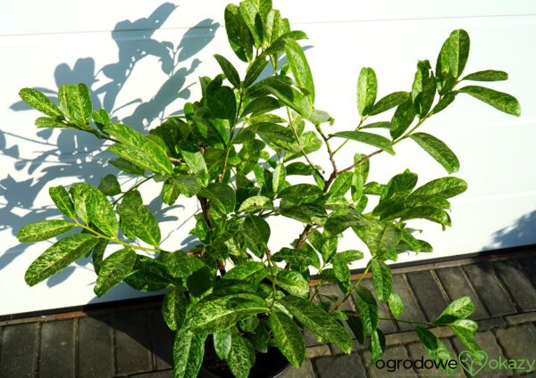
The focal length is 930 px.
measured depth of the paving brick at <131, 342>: 2.5 meters.
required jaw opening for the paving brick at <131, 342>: 0.1 meters.
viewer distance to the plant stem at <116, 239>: 1.7 meters.
